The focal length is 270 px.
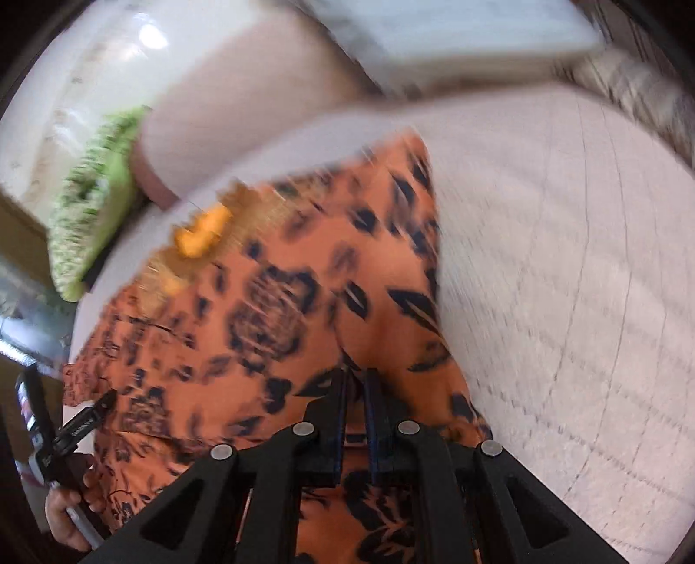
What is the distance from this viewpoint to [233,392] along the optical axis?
0.14 m

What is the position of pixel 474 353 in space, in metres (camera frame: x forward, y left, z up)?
(0.102, -0.051, -0.021)

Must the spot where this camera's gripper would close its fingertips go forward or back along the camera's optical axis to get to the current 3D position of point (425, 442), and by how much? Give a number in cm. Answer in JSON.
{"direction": "back", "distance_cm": 6.1}

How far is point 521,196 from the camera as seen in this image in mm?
122

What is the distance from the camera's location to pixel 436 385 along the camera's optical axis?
0.310 ft

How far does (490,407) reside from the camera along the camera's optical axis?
0.296ft

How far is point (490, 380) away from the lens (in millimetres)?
95

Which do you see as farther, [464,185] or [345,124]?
[345,124]

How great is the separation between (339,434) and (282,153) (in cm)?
30.0

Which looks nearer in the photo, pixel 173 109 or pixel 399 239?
pixel 399 239

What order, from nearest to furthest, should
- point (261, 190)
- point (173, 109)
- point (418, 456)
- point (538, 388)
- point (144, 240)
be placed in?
1. point (418, 456)
2. point (538, 388)
3. point (261, 190)
4. point (173, 109)
5. point (144, 240)

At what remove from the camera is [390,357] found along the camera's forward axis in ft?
0.35

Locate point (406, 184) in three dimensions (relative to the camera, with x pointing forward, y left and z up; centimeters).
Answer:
(12.5, -2.8, 6.1)

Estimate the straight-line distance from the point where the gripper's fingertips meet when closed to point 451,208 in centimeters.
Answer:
10.7

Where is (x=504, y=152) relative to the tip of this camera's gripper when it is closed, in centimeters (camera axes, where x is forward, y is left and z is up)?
(1.0, -10.4, 14.1)

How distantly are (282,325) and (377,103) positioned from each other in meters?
0.27

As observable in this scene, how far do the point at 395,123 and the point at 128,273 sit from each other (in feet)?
1.55

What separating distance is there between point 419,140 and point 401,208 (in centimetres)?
5.5

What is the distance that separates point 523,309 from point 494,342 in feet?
0.07

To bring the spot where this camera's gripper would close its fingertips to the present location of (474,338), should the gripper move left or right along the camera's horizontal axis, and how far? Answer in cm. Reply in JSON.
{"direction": "right", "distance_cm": 5.1}

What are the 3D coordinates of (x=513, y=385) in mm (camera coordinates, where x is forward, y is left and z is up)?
(90, -65, -33)

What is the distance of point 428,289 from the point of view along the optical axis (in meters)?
0.11

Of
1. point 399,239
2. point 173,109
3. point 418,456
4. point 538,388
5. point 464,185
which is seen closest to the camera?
point 418,456

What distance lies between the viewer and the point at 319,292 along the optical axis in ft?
0.46

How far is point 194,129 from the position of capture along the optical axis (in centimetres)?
30.4

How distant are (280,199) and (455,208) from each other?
13.4cm

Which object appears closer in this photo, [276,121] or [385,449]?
[385,449]
